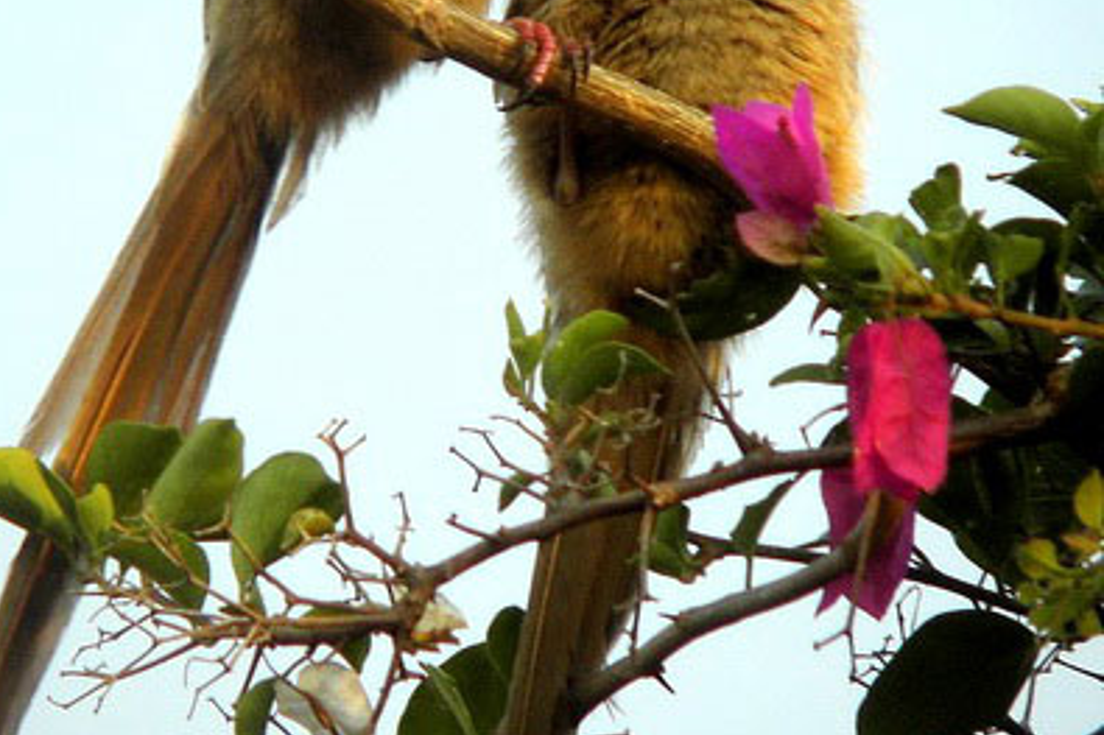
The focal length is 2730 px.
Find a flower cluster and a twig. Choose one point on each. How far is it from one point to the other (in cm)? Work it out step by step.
Flower cluster: at (876, 353), depth ≈ 55.6 cm
Twig: at (702, 487), depth ≈ 56.4 cm
Offset in the image plane ≈ 4.5 cm
Depth offset = 56.4 - 55.6 = 0.8 cm
Total distance = √(offset in the image plane² + depth offset²) = √(4.5² + 0.8²) = 4.6 cm
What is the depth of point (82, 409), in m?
0.831
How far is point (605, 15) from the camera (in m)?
0.845
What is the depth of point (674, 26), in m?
0.830
